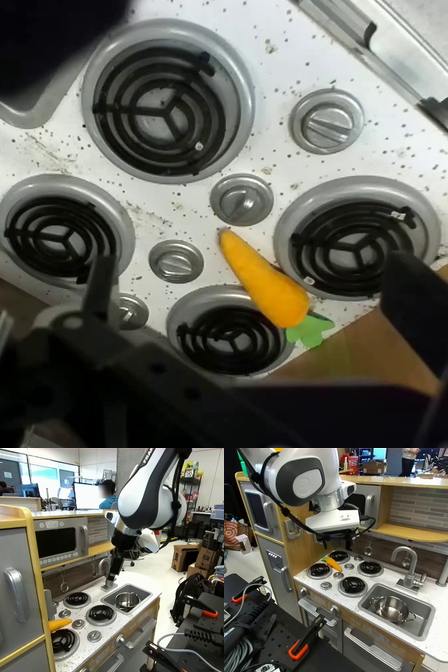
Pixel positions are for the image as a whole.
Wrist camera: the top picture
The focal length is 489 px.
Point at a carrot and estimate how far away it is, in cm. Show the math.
Location: (264, 281)
Opposite edges: (253, 302), (283, 273)
Apparent size = √((283 - 253)² + (302 - 273)²) = 42 px
Actual size ≈ 3.8 cm
Depth = focal length · actual size / apparent size = 489 · 3.8 / 42 = 44.2 cm
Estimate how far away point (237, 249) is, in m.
0.45
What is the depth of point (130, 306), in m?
0.51
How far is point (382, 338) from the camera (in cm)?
44.5
